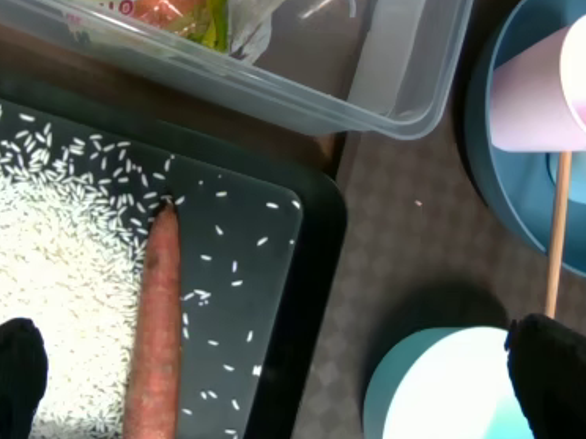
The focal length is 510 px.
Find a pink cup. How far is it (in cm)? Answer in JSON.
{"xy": [555, 77], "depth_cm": 27.2}
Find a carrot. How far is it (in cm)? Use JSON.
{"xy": [152, 395], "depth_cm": 25.0}
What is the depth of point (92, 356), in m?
0.26
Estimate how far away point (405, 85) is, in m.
0.26
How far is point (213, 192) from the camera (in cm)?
29.0
